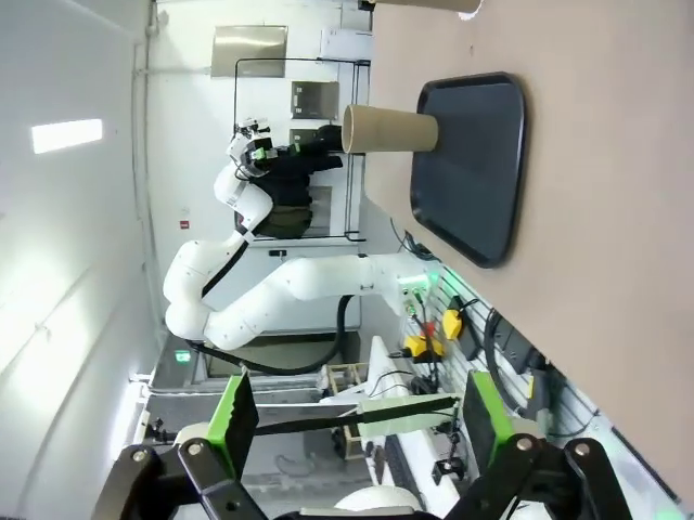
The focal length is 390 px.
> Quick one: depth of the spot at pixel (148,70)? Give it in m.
3.6 m
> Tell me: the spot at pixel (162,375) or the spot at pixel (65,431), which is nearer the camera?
the spot at pixel (65,431)
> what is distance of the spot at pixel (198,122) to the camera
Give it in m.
3.9 m
